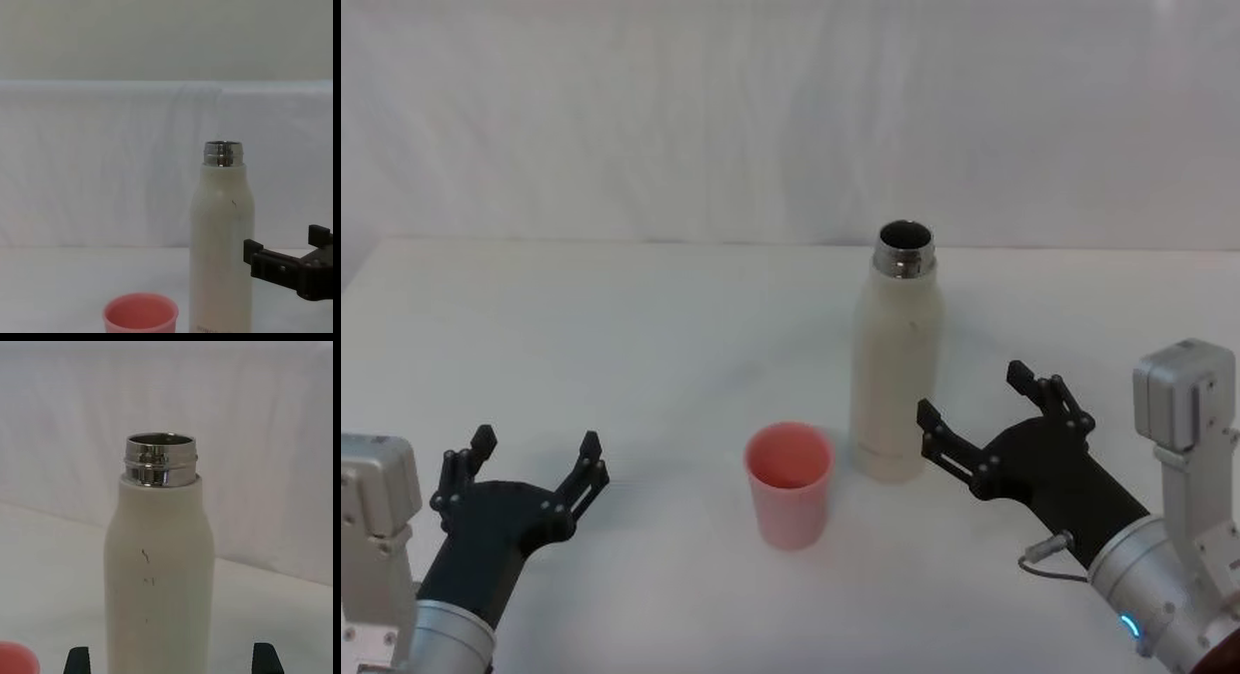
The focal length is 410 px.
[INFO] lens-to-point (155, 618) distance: 0.226 m
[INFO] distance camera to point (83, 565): 0.563 m
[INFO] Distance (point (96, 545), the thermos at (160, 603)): 0.415 m
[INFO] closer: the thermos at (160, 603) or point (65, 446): The thermos at (160, 603)
